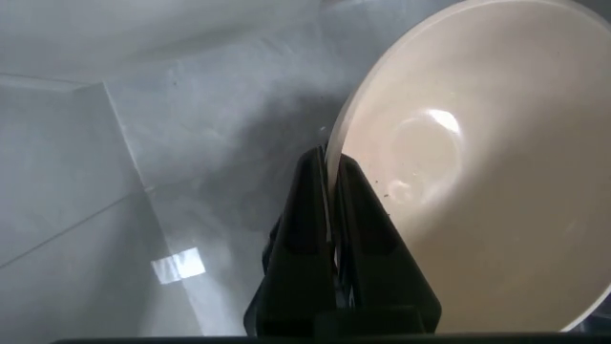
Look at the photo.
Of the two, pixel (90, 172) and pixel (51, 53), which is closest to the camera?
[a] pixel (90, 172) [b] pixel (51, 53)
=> b
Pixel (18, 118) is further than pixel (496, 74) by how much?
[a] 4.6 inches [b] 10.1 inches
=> b
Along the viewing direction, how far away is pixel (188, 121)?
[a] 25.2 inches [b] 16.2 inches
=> a
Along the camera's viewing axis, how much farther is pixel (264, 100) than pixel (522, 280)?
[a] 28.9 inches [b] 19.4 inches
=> b
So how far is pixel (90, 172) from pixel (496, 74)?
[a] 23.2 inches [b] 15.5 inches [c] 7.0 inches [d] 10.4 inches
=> a
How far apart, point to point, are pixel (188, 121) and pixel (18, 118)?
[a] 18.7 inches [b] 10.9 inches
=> b
